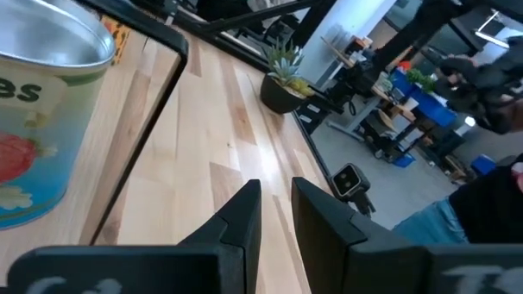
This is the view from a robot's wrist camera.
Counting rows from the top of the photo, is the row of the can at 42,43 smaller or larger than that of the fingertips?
smaller
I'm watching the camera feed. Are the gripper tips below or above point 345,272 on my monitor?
above
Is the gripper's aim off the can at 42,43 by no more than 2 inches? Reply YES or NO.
NO
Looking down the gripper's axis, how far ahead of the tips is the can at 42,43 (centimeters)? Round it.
2 centimeters
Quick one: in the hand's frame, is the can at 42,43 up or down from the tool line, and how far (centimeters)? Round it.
5 centimeters up
